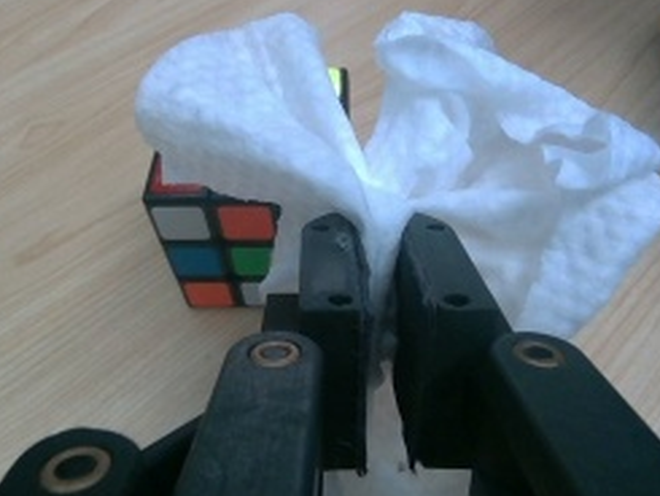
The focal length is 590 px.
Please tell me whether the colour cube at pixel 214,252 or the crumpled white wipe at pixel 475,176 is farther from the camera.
colour cube
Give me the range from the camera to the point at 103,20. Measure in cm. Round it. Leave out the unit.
30
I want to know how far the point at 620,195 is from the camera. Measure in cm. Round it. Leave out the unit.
9
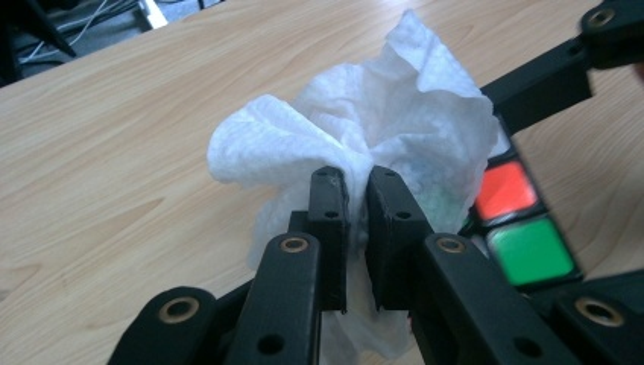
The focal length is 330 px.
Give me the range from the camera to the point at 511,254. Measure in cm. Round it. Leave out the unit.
10
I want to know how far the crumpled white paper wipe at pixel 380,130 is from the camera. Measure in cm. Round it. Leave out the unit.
10
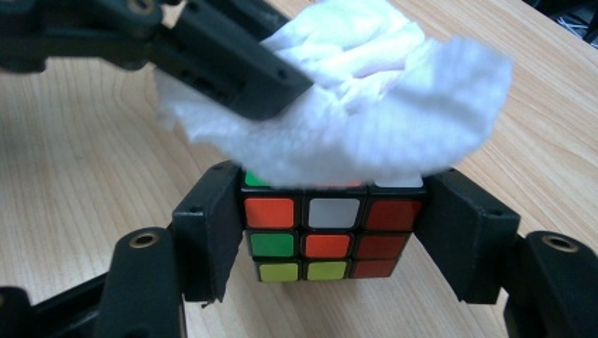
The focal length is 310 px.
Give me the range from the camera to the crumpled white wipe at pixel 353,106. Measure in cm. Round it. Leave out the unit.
9
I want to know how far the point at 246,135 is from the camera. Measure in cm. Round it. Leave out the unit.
9
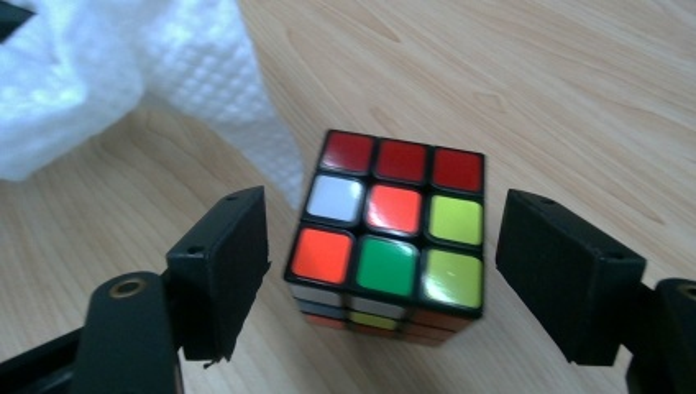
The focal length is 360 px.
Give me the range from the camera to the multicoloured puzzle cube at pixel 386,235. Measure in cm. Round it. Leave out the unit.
10
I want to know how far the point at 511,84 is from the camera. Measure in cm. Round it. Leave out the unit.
21
